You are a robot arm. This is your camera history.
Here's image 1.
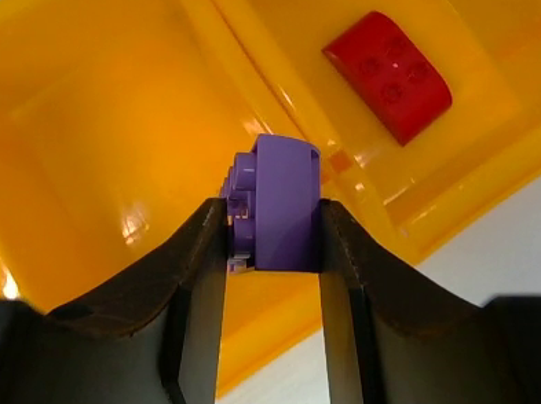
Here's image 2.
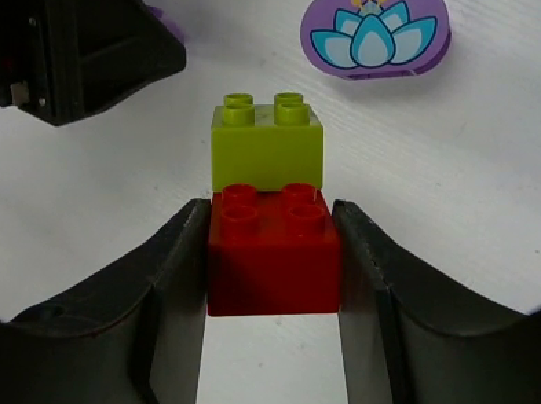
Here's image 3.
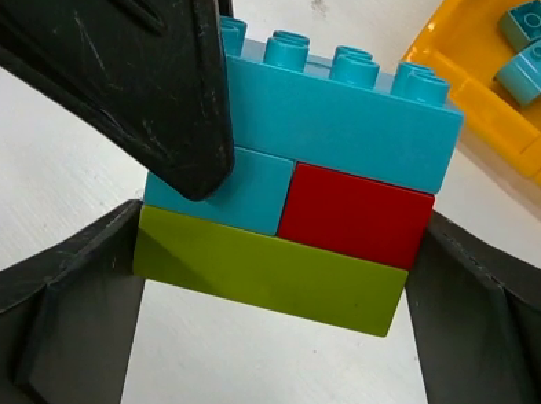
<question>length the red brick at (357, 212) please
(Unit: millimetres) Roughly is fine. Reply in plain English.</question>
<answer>It's about 32 mm long.</answer>
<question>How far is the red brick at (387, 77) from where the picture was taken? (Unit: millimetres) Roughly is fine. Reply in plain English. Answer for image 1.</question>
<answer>The depth is 253 mm.</answer>
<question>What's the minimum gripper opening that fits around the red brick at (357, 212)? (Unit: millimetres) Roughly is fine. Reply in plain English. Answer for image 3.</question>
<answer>Something like 19 mm.</answer>
